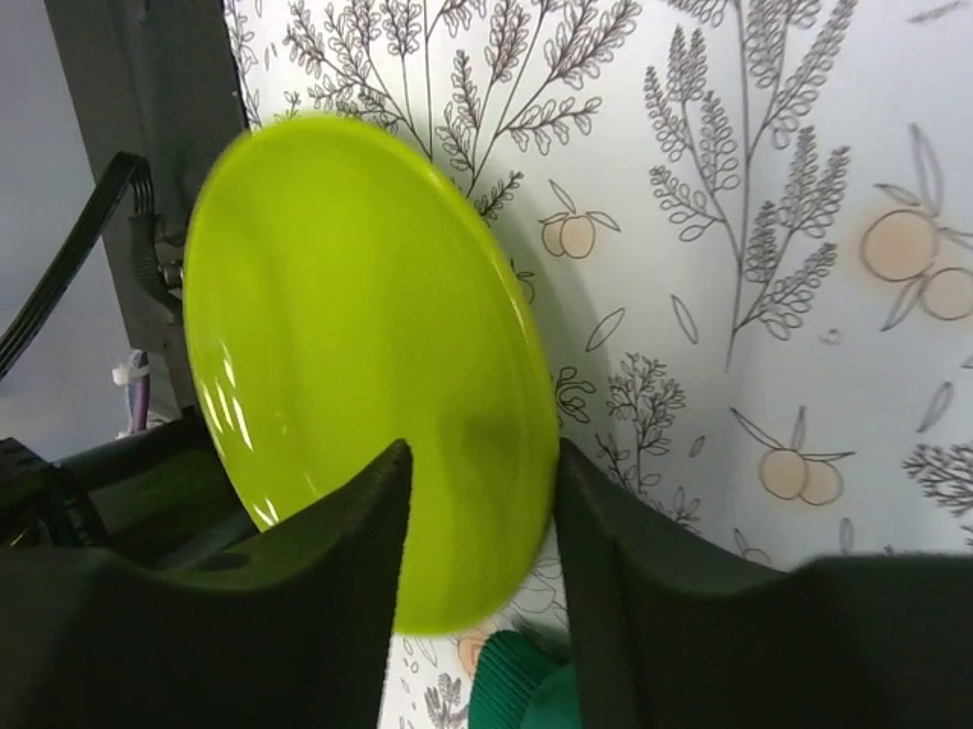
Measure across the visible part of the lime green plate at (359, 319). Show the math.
Physical size ≈ 14.4 cm
Edge pixels: (283, 122), (460, 628)
Apparent size = √((460 - 283)² + (628 - 122)²) = 536 px
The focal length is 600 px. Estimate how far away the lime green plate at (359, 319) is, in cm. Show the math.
Depth = focal length × physical size / apparent size = 600 × 14.4 / 536 = 16.1 cm
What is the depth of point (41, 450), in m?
0.45
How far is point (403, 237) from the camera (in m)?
0.15
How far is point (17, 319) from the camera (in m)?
0.18
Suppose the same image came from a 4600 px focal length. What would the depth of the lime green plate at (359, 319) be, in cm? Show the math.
Depth = focal length × physical size / apparent size = 4600 × 14.4 / 536 = 123.6 cm
